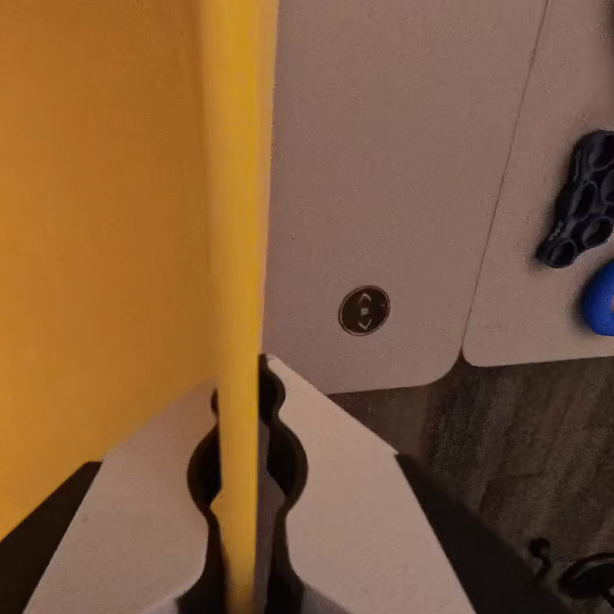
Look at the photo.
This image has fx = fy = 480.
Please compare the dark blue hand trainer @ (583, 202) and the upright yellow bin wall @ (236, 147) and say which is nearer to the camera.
upright yellow bin wall
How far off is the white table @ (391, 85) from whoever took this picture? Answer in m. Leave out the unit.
0.291
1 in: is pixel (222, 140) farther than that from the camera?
yes
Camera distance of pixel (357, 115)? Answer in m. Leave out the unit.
0.292
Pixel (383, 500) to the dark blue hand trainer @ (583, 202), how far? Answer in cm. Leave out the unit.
34.9
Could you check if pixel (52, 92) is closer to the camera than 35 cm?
yes
